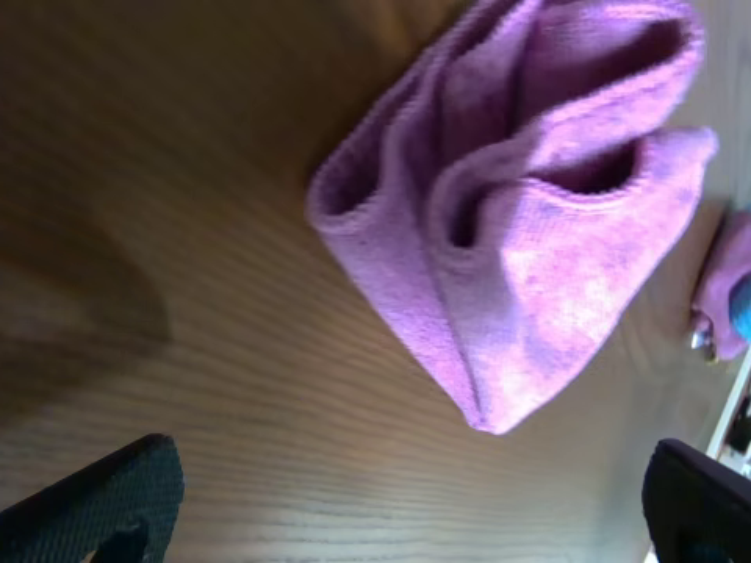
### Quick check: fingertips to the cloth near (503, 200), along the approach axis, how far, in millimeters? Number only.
46

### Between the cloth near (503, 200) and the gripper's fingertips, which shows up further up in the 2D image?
the cloth near (503, 200)

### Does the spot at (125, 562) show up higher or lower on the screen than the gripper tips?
lower

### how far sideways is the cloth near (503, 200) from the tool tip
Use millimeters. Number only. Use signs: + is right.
+23

